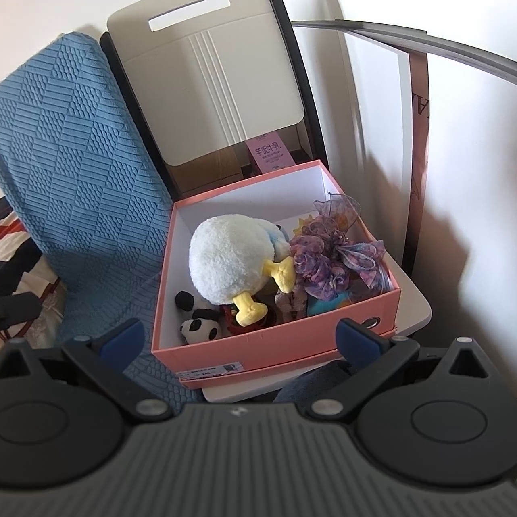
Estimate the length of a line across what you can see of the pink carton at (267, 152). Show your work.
True span ~ 17.1 cm
Edges: (249, 158), (286, 147)
Apparent span = sqrt((286 - 249)**2 + (158 - 147)**2) = 39 px
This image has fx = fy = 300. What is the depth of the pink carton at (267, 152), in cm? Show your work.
Distance = focal length * true span / apparent span = 300 * 17.1 / 39 = 131.5 cm
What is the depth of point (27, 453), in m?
0.034
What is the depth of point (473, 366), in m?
0.064
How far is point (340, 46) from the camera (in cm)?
52.8
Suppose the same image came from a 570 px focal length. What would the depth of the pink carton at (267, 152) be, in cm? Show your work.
Distance = focal length * true span / apparent span = 570 * 17.1 / 39 = 249.9 cm
